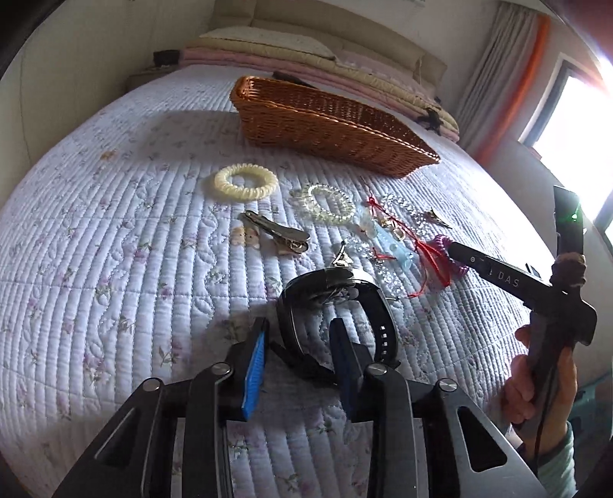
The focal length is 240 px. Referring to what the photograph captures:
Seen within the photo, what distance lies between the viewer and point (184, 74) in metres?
0.51

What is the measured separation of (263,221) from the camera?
0.17 metres

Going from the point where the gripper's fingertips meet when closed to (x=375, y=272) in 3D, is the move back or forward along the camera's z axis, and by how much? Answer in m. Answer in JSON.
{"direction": "forward", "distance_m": 0.050}

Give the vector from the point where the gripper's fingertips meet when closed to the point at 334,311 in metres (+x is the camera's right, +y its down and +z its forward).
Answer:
(0.021, -0.004, 0.017)

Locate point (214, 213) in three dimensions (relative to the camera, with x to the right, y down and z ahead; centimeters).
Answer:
(-6.6, -3.7, 16.9)

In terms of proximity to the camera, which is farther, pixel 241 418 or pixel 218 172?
pixel 218 172

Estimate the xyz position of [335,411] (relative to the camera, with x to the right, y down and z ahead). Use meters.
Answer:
(0.018, 0.080, 0.108)

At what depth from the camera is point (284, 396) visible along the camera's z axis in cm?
10.7

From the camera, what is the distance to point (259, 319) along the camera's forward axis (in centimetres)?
11.4

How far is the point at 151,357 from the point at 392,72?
5.329 feet

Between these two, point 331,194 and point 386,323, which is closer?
point 386,323

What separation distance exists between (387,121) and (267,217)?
351 millimetres

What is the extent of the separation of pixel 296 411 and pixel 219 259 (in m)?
0.10

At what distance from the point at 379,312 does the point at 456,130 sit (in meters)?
1.74

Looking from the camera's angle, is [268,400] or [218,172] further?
[218,172]

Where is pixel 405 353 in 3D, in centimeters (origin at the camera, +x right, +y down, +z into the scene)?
(7.0, 6.2, 14.1)

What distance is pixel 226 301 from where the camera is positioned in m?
0.13

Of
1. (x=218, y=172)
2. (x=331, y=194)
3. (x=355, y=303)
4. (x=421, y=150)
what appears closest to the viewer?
(x=355, y=303)

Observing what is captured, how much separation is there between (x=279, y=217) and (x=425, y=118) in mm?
1437

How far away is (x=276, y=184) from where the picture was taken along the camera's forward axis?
20.7 cm

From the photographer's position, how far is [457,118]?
162.6 centimetres

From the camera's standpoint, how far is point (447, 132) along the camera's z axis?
1166mm

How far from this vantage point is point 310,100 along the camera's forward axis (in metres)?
0.33

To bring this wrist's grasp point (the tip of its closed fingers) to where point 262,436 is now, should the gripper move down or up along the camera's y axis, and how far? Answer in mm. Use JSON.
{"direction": "down", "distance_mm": 50}

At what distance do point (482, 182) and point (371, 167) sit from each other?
740 mm

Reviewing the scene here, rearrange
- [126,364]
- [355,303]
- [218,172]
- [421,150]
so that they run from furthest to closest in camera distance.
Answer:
[421,150] → [218,172] → [355,303] → [126,364]

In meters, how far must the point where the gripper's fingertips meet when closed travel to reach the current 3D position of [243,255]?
0.06
